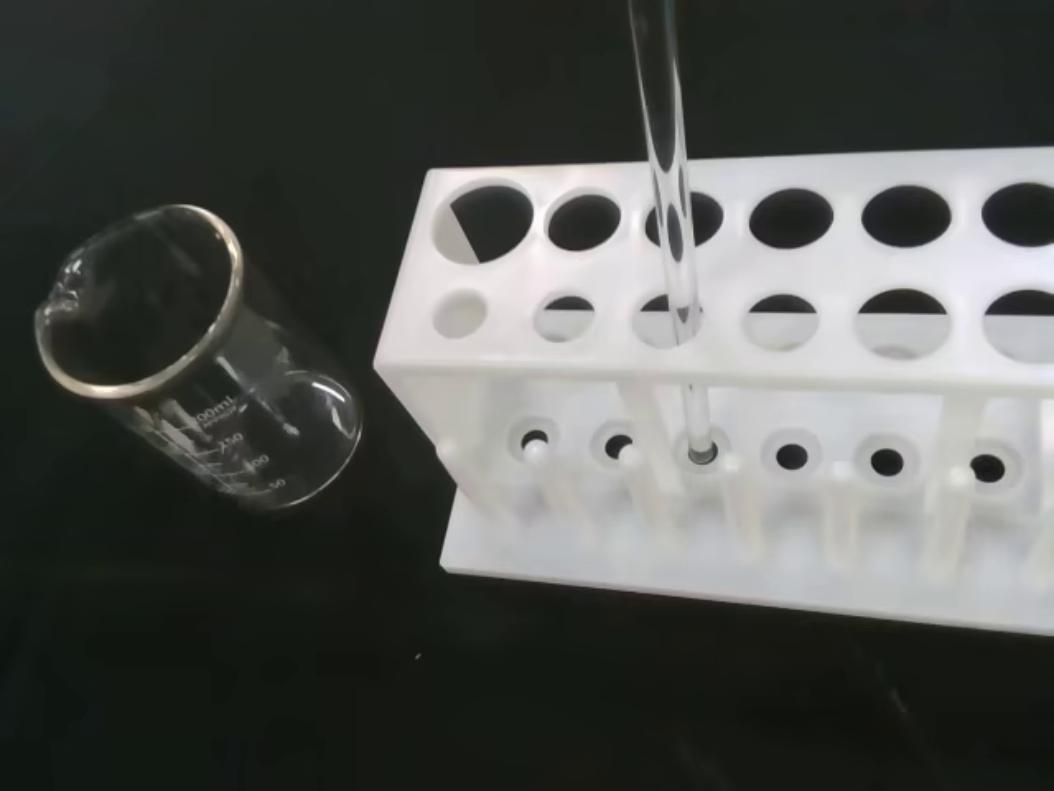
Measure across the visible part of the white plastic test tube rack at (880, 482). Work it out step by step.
Real size ≈ 13.1 cm
Edges: (714, 160), (714, 599)
Size in the image = 599 − 160 = 439 px
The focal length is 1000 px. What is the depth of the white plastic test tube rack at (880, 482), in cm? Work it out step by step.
Distance from the camera = focal length × real size / size in the image = 1000 × 13.1 / 439 = 29.8 cm
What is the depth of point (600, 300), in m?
0.270
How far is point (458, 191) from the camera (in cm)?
30.4
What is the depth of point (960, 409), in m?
0.244
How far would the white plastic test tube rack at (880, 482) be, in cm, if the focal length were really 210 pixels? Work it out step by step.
Distance from the camera = focal length × real size / size in the image = 210 × 13.1 / 439 = 6.3 cm
